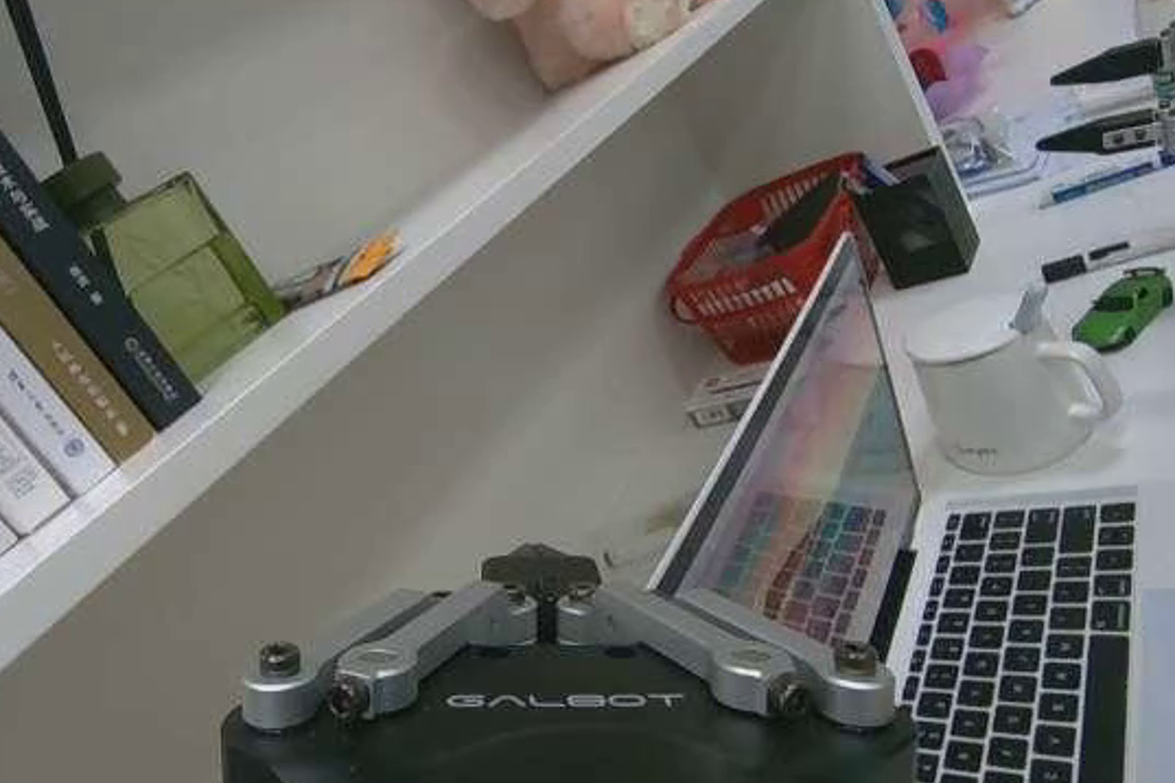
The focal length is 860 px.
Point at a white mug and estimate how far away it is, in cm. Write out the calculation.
Position in the image: (1001, 386)
Edges: (979, 294), (1047, 464)
Span in the image = √((1047 − 979)² + (464 − 294)²) = 183 px
True span ≈ 12.0 cm
Depth = focal length × true span ÷ span in the image = 860 × 12.0 ÷ 183 = 56.4 cm
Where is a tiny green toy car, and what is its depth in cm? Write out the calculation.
Position in the image: (1123, 307)
Edges: (1104, 288), (1143, 327)
Span in the image = √((1143 − 1104)² + (327 − 288)²) = 55 px
True span ≈ 4.1 cm
Depth = focal length × true span ÷ span in the image = 860 × 4.1 ÷ 55 = 64.1 cm
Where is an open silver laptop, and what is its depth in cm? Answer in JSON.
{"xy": [819, 473], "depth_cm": 42.9}
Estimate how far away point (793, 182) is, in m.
1.00
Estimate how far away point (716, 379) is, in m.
0.87
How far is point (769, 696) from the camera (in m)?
0.13
